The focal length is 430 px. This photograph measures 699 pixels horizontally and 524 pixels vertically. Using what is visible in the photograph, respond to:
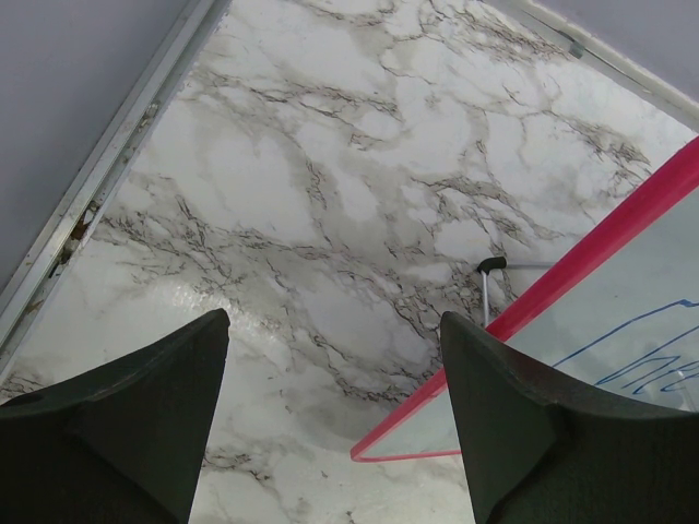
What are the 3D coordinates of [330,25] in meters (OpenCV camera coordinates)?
(-0.020, -0.215, 0.377)

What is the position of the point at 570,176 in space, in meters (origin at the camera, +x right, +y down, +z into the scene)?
(0.214, -0.090, 0.418)

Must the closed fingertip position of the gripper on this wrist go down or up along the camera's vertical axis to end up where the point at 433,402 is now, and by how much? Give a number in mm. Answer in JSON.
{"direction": "down", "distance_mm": 41}

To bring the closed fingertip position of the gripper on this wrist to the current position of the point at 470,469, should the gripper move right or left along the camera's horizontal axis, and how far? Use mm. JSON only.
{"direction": "right", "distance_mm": 38}

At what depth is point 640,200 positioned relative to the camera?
0.088 meters

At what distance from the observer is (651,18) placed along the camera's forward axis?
0.431m

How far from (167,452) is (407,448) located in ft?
0.699

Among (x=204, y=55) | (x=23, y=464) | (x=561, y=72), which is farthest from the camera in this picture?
(x=561, y=72)

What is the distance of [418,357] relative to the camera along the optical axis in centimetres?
34.4

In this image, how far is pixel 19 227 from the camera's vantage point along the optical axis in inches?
11.56

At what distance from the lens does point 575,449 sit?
0.197ft

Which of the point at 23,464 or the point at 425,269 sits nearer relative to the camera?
the point at 23,464

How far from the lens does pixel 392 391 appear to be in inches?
13.10

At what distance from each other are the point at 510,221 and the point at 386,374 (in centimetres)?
18.2

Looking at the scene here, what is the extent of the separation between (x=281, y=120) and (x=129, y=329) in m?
0.196

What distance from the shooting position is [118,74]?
328 millimetres

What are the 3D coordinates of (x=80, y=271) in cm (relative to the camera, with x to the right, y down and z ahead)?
(-18.7, 0.3, 29.0)

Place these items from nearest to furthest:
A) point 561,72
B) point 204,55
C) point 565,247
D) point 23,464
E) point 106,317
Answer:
point 23,464, point 106,317, point 204,55, point 565,247, point 561,72

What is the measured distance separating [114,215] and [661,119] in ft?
1.812

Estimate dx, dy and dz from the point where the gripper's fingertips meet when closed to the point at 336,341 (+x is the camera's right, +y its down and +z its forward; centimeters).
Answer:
(-0.6, 3.8, 17.9)

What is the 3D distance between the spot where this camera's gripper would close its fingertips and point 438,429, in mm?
126

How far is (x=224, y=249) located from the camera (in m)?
0.318

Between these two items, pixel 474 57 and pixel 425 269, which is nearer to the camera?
pixel 425 269

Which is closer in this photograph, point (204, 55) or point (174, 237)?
point (174, 237)

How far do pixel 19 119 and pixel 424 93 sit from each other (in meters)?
0.309

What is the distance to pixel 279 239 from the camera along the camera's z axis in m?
0.330

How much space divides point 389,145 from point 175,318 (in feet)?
0.730
